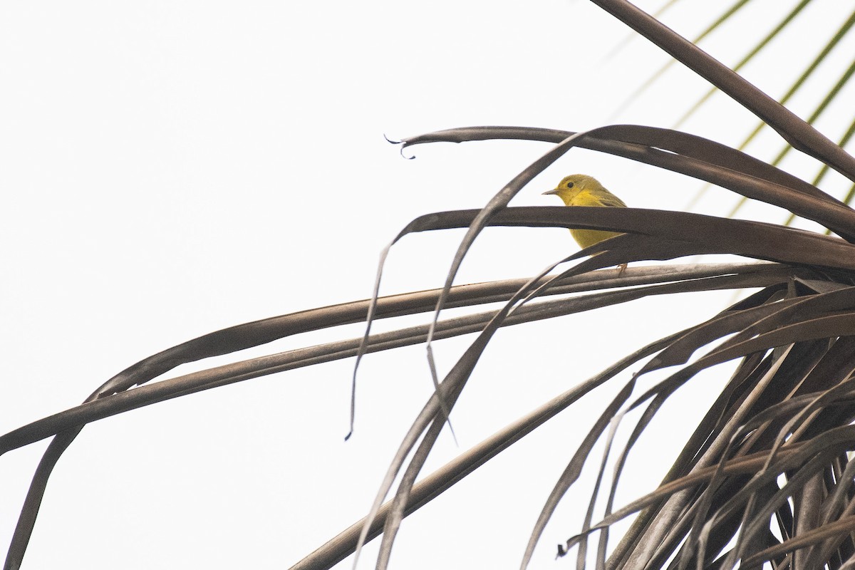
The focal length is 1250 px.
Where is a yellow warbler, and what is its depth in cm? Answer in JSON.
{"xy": [587, 197], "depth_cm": 112.9}
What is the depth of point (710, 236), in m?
0.615
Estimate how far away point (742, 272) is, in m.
0.645
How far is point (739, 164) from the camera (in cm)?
62.9
